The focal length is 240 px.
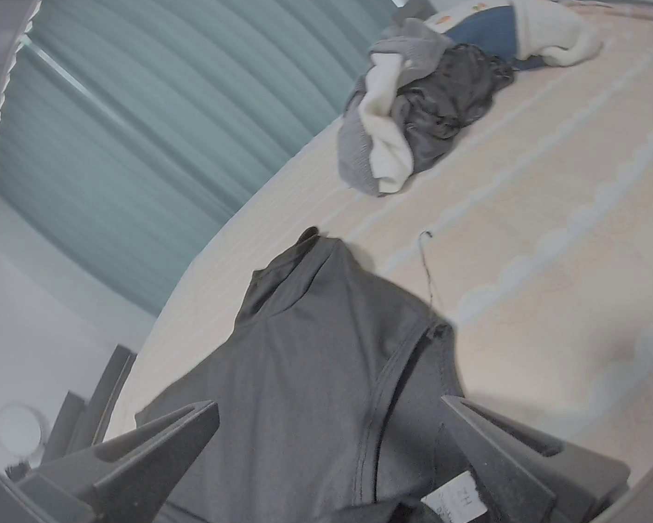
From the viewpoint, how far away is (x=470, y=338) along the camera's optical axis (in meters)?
0.11

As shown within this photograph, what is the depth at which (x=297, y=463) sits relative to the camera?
0.12 m

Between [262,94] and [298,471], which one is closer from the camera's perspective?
[298,471]

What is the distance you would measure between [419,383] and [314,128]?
1.52m

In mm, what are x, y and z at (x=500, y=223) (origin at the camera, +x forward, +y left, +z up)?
(144, -119, 28)

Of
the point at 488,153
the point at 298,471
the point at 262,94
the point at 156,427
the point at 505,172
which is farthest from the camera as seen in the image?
the point at 262,94

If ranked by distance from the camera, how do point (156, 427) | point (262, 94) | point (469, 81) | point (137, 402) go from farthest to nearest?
1. point (262, 94)
2. point (137, 402)
3. point (469, 81)
4. point (156, 427)

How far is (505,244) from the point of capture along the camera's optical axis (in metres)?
0.13

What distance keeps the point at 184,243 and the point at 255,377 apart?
1.85m

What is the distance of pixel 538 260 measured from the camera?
11.0 cm

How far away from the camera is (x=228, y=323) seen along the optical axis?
0.36 m

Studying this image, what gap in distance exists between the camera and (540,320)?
0.09 meters

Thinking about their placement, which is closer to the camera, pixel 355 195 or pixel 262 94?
pixel 355 195

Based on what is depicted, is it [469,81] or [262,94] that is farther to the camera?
[262,94]

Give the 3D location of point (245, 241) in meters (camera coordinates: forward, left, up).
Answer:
(0.654, 0.226, 0.058)

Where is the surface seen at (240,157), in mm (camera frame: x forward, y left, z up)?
(1416, 540, 660)

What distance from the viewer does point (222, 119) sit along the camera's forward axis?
127.3 cm

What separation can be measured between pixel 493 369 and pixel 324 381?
10.9 cm

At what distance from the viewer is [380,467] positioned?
0.10 m

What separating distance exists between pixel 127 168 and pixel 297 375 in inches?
76.24

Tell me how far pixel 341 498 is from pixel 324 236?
0.27 m

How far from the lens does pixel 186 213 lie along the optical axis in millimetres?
1584

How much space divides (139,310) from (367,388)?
281.4cm
